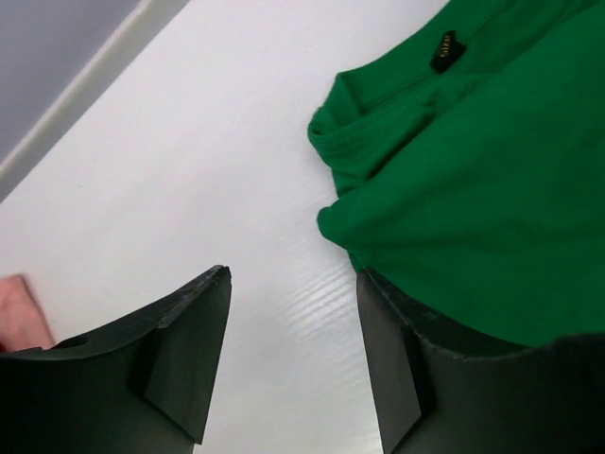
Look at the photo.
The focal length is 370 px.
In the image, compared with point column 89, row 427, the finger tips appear higher.
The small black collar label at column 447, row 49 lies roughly 0.141 metres from the fingertips.
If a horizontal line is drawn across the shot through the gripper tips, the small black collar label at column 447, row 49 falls above it.
